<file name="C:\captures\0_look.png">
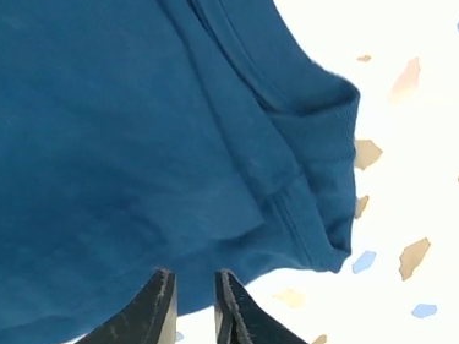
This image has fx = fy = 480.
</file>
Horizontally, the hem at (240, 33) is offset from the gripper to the right.
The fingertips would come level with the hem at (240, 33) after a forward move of 90 millimeters.
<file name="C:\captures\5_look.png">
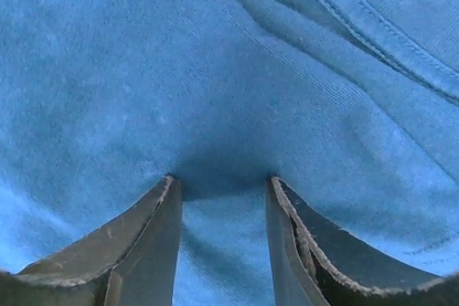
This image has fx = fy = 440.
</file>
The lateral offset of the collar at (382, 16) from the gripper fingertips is 46 millimeters right.
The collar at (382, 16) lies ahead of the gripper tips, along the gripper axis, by 21 millimeters.
